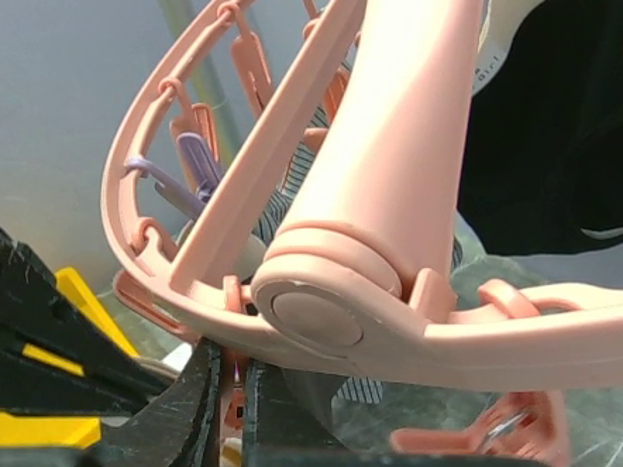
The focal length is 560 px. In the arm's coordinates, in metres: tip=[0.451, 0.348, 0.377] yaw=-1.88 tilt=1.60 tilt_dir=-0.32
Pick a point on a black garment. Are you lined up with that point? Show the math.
Black garment: at (560, 164)
Spot straight below the gripper: (239, 351)
Offset right in the image ≈ 0.163 m
Offset up in the image ≈ 0.226 m
Image right, in the arm's axes = (cos(yaw), sin(yaw)) = (cos(-1.88), sin(-1.88)) = (-0.304, -0.953)
Image up, in the arm's axes = (-sin(yaw), cos(yaw)) = (0.953, -0.304)
Move = offset right × image right + offset up × image up = 0.163 × (-0.304, -0.953) + 0.226 × (0.953, -0.304) = (0.166, -0.224) m
New position = tip + move = (0.451, 0.348) + (0.166, -0.224) = (0.617, 0.124) m
Length of the move = √(0.166² + (-0.224)²) = 0.279 m
Lined up (within 0.02 m)? 0.279 ≥ 0.02, so no
